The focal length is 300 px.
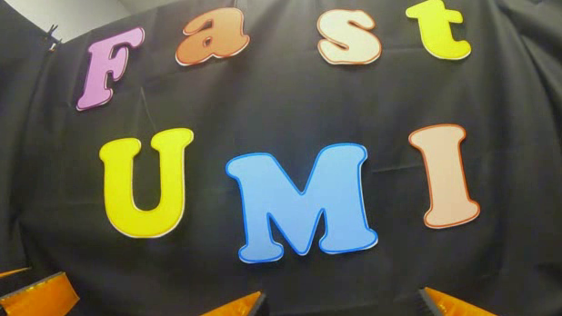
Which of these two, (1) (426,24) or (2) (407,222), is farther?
(1) (426,24)

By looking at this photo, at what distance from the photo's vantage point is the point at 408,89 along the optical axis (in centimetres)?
73.8

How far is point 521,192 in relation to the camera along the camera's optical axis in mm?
594

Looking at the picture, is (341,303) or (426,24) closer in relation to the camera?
(341,303)

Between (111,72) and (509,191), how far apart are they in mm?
1274

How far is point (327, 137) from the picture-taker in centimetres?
73.6

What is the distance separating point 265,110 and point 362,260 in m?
0.51

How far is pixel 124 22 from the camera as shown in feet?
2.74

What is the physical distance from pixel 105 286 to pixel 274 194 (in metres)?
0.59

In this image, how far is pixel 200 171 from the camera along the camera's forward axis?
74.8 cm

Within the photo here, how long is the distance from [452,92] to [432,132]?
17.0cm

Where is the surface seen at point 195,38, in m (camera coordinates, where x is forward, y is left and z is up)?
(0.824, 0.287, 0.425)

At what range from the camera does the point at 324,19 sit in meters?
0.81

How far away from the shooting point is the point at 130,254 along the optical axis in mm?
694

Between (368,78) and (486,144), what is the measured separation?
15.94 inches

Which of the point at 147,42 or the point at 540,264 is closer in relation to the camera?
the point at 540,264

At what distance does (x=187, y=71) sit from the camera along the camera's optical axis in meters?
0.81

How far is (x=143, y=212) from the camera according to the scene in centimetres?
72.2

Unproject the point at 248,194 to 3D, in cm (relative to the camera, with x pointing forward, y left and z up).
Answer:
(72.7, 8.3, -10.4)

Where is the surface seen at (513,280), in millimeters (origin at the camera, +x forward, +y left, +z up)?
(541, -625, -385)

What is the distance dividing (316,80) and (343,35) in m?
0.20
